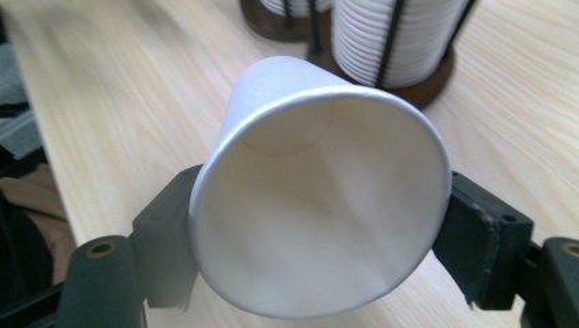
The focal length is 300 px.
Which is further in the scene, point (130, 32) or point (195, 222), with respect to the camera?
point (130, 32)

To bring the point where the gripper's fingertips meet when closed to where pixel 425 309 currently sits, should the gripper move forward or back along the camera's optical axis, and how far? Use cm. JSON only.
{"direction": "forward", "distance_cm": 4.2}

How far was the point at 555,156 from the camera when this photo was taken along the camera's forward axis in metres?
0.180

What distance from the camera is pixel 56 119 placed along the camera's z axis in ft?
0.815

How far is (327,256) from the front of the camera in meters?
0.097

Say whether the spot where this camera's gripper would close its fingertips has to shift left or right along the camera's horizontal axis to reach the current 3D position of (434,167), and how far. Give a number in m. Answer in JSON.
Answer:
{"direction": "right", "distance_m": 0.030}

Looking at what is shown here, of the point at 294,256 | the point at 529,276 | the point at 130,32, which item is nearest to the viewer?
the point at 529,276

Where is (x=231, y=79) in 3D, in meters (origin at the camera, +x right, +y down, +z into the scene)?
(-0.047, -0.068, 0.240)

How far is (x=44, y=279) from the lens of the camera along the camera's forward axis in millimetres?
247

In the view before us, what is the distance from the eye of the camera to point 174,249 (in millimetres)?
65

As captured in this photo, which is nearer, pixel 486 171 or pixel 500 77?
pixel 486 171

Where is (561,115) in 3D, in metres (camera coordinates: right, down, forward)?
(0.176, -0.031, 0.190)

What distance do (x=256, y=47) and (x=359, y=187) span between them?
0.184 metres

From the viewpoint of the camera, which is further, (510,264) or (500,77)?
(500,77)

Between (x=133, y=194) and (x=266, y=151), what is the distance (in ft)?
0.365

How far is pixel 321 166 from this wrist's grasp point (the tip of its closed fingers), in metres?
0.036

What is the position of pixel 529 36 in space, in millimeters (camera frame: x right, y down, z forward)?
(179, -95, 219)

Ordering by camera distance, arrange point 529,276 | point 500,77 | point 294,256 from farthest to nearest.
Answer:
point 500,77 > point 294,256 > point 529,276

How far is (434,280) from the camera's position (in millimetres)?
159

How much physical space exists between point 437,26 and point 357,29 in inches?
1.72

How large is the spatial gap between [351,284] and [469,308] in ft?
0.340

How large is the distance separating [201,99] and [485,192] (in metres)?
0.208

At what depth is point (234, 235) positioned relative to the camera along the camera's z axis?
0.298ft

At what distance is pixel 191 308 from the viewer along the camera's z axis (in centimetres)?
17.0

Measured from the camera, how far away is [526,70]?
20.7cm

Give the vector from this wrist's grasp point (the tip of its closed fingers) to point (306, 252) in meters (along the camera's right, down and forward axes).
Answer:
(-0.003, 0.023, -0.014)

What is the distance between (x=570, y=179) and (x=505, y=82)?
7.5 cm
